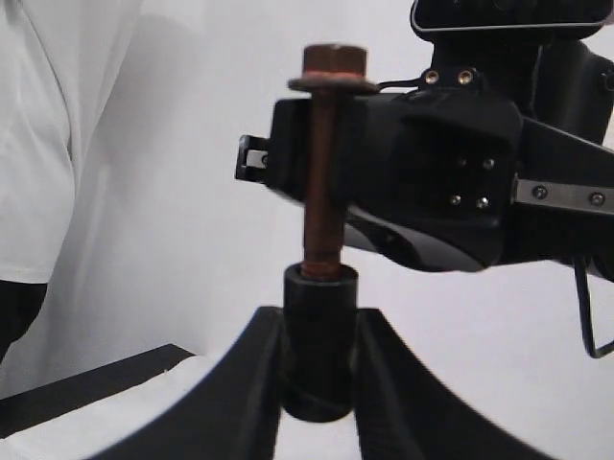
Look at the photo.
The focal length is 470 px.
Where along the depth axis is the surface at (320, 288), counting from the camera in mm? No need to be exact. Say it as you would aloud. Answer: One hundred two millimetres.
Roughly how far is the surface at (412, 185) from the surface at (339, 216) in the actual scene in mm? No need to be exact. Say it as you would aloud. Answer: Twenty-nine millimetres.
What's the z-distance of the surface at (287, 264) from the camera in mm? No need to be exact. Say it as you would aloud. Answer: Seven hundred thirty-one millimetres.
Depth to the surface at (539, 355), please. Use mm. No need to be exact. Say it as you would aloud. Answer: Five hundred ninety millimetres.
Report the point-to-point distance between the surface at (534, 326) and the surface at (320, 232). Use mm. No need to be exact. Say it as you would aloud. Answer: Five hundred seventy-six millimetres.
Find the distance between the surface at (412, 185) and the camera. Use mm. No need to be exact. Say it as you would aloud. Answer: One hundred twenty-five millimetres.
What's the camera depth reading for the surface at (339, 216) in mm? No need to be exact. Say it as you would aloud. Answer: One hundred seven millimetres.
